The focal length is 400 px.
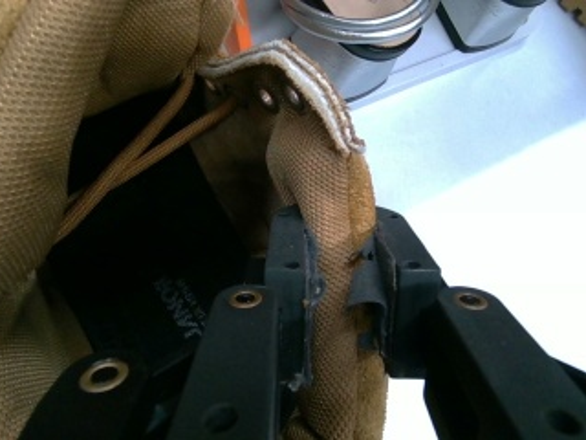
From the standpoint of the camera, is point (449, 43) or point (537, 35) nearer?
point (449, 43)

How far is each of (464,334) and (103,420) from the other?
2.15 inches

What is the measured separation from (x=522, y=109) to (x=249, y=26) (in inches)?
8.14

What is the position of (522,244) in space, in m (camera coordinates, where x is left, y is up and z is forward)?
(-0.159, -0.017, 0.269)

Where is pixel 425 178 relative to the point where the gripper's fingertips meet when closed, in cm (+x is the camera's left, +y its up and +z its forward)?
(-7.5, 3.5, 14.6)

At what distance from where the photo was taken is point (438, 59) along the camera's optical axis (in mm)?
272

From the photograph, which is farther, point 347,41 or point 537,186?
point 537,186

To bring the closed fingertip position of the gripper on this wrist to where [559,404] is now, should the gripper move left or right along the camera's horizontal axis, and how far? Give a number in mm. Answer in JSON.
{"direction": "right", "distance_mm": 22}

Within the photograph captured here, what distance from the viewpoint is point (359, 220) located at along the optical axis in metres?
0.095

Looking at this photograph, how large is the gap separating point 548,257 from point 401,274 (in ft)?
0.824

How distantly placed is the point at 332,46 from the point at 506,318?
6.86 inches

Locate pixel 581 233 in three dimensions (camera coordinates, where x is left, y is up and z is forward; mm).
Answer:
(-211, -10, 283)

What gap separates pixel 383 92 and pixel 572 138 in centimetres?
16.1

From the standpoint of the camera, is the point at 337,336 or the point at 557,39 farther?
the point at 557,39

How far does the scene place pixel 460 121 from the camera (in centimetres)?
27.5

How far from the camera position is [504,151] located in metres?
0.279

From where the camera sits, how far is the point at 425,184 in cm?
25.9

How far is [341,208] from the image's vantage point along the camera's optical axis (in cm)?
9.4

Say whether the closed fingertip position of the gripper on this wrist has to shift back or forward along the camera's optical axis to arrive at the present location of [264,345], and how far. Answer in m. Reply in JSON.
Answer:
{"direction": "back", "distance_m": 0.051}

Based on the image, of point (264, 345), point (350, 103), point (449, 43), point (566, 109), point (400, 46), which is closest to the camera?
point (264, 345)

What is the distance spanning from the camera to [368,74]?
218 mm

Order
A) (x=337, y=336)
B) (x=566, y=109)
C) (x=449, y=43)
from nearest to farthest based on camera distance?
(x=337, y=336) < (x=449, y=43) < (x=566, y=109)

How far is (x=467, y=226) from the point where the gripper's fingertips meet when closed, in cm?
18.1

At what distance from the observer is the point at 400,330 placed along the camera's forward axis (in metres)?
0.080

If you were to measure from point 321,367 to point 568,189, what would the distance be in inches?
11.29

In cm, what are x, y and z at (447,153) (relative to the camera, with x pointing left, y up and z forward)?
(-10.6, 4.5, 26.8)

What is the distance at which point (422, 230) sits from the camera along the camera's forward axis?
0.252 m
